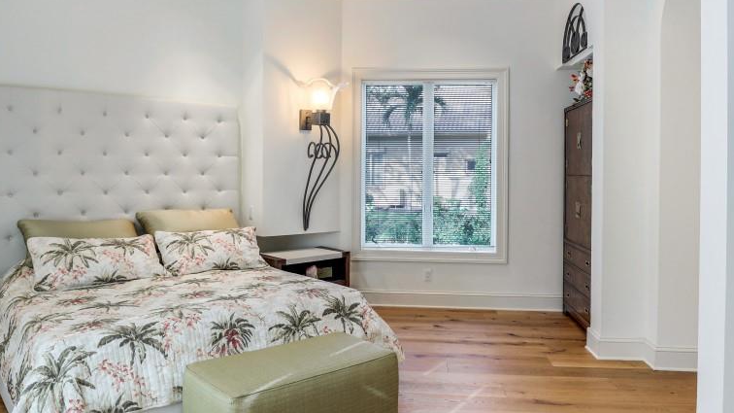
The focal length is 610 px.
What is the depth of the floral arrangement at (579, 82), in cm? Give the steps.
Endpoints: (587, 57), (587, 100)
Physical span ≈ 31.8 cm
Span in the image = 100 - 57 = 43 px
Distance = focal length * physical span / span in the image = 610 * 31.8 / 43 = 451.1 cm
